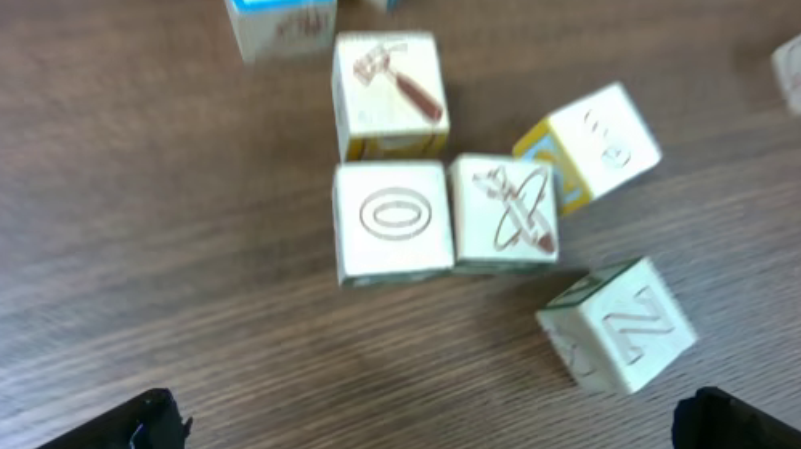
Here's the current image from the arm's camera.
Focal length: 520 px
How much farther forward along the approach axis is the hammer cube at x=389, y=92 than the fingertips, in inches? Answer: roughly 3.3 in
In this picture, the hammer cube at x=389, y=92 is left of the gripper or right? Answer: left
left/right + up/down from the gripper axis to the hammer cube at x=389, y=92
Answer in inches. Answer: 0.5 in to the left / 1.7 in up
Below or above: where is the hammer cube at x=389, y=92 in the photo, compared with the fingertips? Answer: above
